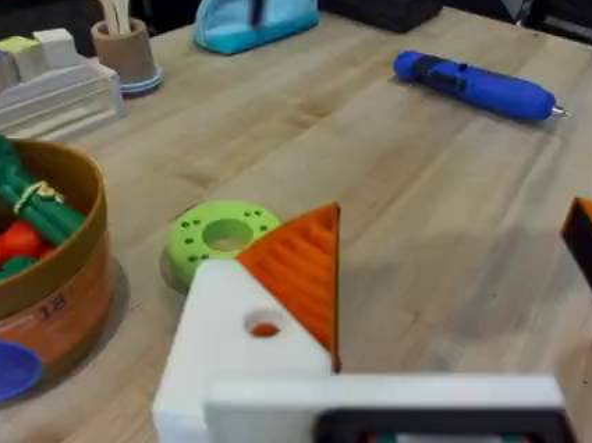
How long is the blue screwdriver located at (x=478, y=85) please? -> Around 22.0 cm
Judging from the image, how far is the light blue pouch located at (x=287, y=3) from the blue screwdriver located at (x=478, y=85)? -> Around 31.4 cm
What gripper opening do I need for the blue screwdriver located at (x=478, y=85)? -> Around 4.6 cm
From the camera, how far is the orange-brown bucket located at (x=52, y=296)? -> Around 25.9 cm
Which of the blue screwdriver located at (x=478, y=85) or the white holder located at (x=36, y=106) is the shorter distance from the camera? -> The white holder
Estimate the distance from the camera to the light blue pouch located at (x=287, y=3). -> Around 74.5 cm
